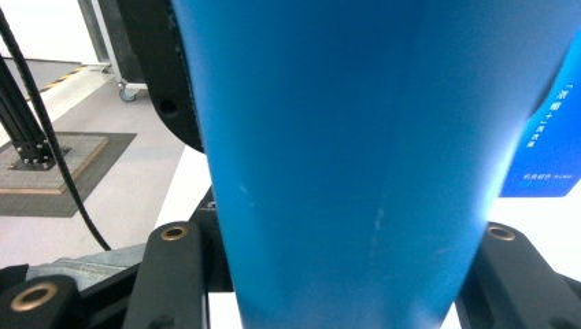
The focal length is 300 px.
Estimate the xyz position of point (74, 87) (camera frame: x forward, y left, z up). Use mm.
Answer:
(2029, 1478, 529)

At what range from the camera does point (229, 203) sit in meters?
0.05

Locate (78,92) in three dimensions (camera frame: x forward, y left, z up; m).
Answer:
(1.983, 1.417, 0.481)

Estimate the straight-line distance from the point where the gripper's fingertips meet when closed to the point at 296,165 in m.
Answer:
0.07

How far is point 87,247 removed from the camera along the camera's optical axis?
1010mm

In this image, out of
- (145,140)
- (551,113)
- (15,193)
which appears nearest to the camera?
(551,113)

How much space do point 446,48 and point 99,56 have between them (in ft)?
9.66

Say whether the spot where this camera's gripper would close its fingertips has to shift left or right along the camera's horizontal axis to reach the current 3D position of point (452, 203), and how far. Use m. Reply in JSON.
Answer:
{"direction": "right", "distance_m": 0.017}

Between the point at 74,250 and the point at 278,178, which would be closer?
the point at 278,178

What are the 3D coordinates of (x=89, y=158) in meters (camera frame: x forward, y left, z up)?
(1.415, 0.958, 0.028)

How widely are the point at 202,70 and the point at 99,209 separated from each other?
4.491 feet

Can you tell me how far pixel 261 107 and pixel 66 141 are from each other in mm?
1861

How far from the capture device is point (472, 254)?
2.41 inches

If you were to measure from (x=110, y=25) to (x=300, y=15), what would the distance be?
2207 mm

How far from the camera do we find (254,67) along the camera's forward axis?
0.04 metres

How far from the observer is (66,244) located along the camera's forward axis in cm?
101.9

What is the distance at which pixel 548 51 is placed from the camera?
0.04 meters

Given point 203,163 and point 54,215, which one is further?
point 54,215

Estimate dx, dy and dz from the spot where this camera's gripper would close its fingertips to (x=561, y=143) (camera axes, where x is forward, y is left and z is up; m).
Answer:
(0.134, -0.217, 0.024)

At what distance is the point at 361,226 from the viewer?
0.05 meters

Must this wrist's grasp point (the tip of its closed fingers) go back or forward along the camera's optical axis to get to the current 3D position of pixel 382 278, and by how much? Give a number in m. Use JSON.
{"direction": "back", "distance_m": 0.058}

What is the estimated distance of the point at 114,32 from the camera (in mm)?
1789

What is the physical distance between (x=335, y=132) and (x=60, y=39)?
124.74 inches

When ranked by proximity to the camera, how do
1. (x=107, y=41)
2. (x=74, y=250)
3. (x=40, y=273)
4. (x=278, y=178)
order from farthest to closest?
(x=107, y=41), (x=74, y=250), (x=40, y=273), (x=278, y=178)

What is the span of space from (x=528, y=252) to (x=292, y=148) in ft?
0.21

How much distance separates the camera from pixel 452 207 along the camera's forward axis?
48mm

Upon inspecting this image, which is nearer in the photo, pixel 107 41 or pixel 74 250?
pixel 74 250
